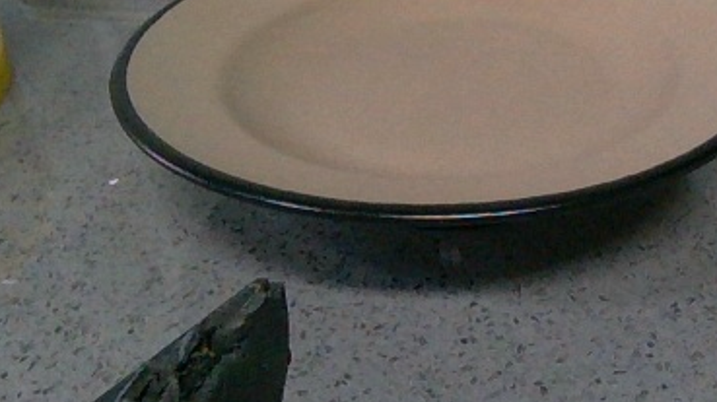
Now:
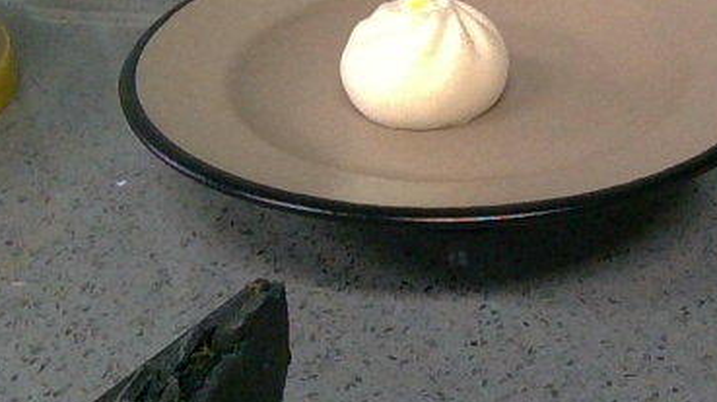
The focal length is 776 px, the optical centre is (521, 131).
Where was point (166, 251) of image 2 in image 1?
[157, 249]
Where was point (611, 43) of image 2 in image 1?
[603, 41]
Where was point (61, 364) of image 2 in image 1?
[51, 361]
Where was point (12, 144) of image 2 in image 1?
[5, 143]
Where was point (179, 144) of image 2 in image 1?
[169, 142]
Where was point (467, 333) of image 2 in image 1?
[457, 330]
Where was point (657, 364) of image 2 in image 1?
[647, 361]
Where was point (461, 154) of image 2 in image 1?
[453, 152]
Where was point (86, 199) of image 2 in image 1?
[78, 197]
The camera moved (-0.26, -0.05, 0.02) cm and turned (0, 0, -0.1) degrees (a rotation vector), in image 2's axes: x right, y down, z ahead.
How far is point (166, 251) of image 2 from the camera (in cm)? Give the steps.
In image 1: (157, 249)
Lens distortion: small
Without the rotation = (157, 249) rotated by (0, 0, 0.1) degrees = (157, 248)
Parallax in x = 157 − 166 = -9 px, too small to triangulate
Depth ≈ 24.6 cm
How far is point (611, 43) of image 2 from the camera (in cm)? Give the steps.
In image 1: (603, 41)
Lens distortion: small
Without the rotation = (603, 41) rotated by (0, 0, 0.1) degrees = (603, 41)
Parallax in x = 603 − 611 = -8 px, too small to triangulate
Depth ≈ 32.0 cm
